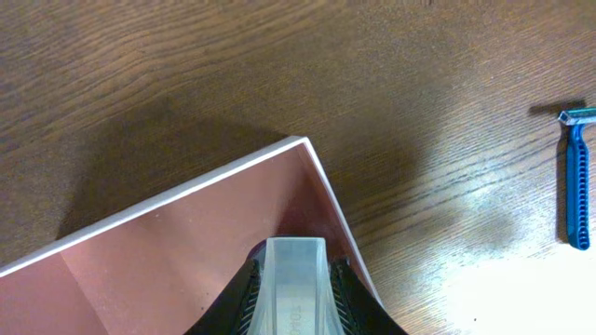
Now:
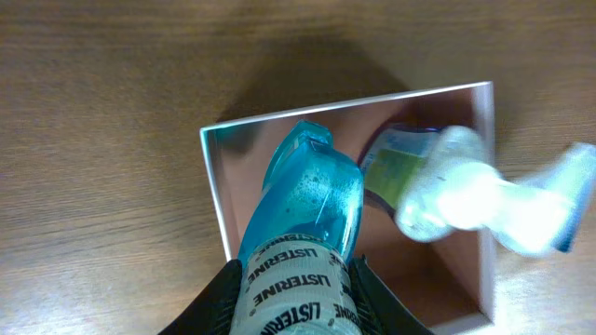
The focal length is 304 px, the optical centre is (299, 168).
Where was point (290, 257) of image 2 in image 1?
moved
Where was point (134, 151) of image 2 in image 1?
out of view
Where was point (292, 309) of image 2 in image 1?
out of view
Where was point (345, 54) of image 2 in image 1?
[170, 113]
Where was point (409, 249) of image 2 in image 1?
hidden
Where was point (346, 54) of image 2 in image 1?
[172, 112]
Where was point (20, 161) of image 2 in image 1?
out of view
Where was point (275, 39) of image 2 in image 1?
[80, 130]
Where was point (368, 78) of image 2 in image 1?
[211, 129]
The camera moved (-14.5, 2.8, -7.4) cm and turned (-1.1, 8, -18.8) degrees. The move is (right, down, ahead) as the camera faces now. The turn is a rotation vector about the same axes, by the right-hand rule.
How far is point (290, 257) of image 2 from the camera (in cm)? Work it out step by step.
Same point in image 1: it moved, so can't triangulate
Estimated depth ≈ 8.2 cm
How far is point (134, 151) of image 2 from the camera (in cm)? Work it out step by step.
Same point in image 1: out of view, so can't triangulate
Estimated depth ≈ 25.8 cm
